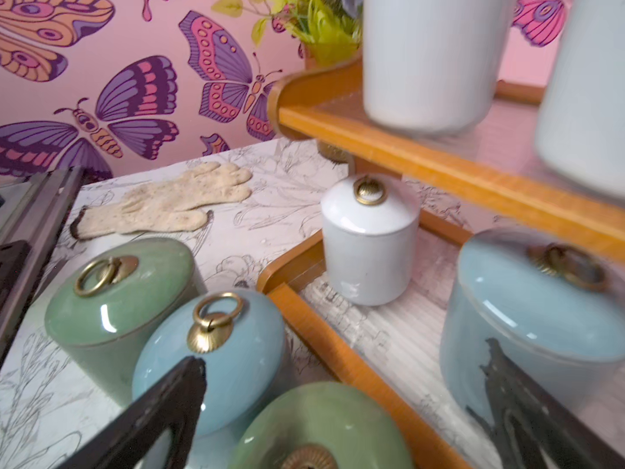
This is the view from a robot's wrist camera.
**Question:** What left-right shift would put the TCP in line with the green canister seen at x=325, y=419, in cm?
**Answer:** 0.8 left

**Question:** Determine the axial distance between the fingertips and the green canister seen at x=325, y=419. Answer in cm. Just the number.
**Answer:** 0.9

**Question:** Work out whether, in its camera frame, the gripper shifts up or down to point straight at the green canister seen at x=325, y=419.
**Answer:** down

